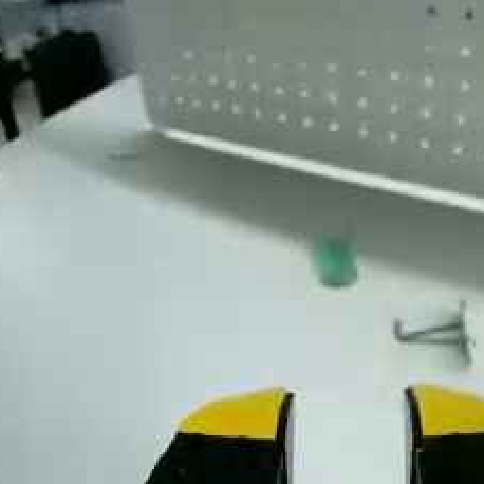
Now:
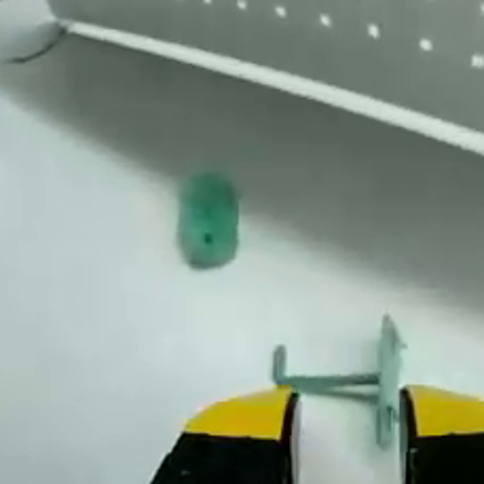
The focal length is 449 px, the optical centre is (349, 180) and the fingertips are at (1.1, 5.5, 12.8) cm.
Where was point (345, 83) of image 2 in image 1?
[388, 174]
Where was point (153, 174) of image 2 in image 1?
[277, 235]
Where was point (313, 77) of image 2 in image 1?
[367, 171]
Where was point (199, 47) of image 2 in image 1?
[276, 151]
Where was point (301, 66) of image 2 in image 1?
[356, 165]
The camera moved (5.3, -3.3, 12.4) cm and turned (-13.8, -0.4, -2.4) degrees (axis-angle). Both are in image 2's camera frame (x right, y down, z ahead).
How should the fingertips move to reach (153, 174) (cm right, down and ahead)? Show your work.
In image 1: (277, 235)
Lens distortion: too large to triangulate
Depth by eye ≈ 20.5 cm
Right of the camera ≈ -9.6 cm
Down from the camera ≈ -0.3 cm
From the fingertips = (right, down, depth) - fingertips = (-9.6, -0.3, 20.5) - (1.1, 5.5, 12.8) = (-10.7, -5.8, 7.7) cm
Would closing now pinch that exact spot? no
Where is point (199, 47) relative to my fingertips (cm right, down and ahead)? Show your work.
In image 1: (276, 151)
Lens distortion: too large to triangulate
Depth by eye ≈ 26.2 cm
Right of the camera ≈ -9.4 cm
Down from the camera ≈ -8.4 cm
From the fingertips = (right, down, depth) - fingertips = (-9.4, -8.4, 26.2) - (1.1, 5.5, 12.8) = (-10.5, -13.9, 13.4) cm
Would closing now pinch that exact spot? no
